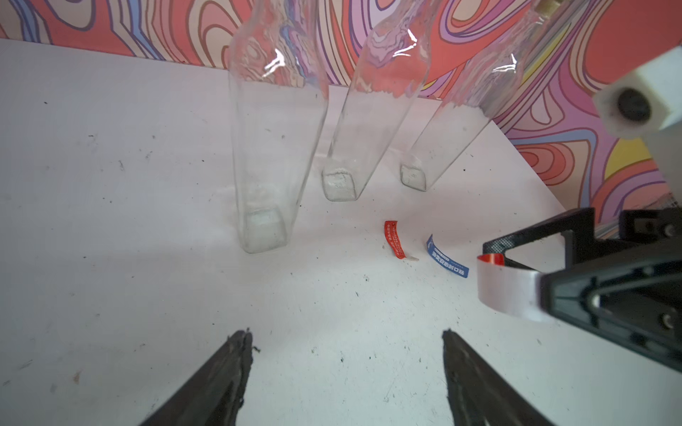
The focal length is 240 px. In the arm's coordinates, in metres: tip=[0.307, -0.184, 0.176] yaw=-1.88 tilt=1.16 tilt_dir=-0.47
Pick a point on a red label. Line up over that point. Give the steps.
Red label: at (391, 224)
Spot straight below the gripper: (282, 379)
Gap right in the image ≈ 0.130 m
Gap up in the image ≈ 0.180 m
Image right, in the arm's axes = (cos(yaw), sin(yaw)) = (cos(-1.88), sin(-1.88)) = (-0.304, -0.953)
Image up, in the arm's axes = (-sin(yaw), cos(yaw)) = (0.953, -0.304)
Move = gap right × image right + gap up × image up = 0.130 × (-0.304, -0.953) + 0.180 × (0.953, -0.304) = (0.132, -0.179) m
New position = tip + move = (0.307, -0.184) + (0.132, -0.179) = (0.439, -0.363) m
Distance to move = √(0.132² + (-0.179)²) = 0.222 m
Lined up already (within 0.02 m)? 0.222 ≥ 0.02, so no
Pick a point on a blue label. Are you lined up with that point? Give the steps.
Blue label: at (448, 263)
Spot straight below the gripper: (282, 379)
Gap right in the image ≈ 0.219 m
Gap up in the image ≈ 0.136 m
Image right, in the arm's axes = (cos(yaw), sin(yaw)) = (cos(-1.88), sin(-1.88)) = (-0.304, -0.953)
Image up, in the arm's axes = (-sin(yaw), cos(yaw)) = (0.953, -0.304)
Move = gap right × image right + gap up × image up = 0.219 × (-0.304, -0.953) + 0.136 × (0.953, -0.304) = (0.063, -0.250) m
New position = tip + move = (0.307, -0.184) + (0.063, -0.250) = (0.370, -0.434) m
Distance to move = √(0.063² + (-0.250)²) = 0.258 m
Lined up (within 0.02 m)? 0.258 ≥ 0.02, so no
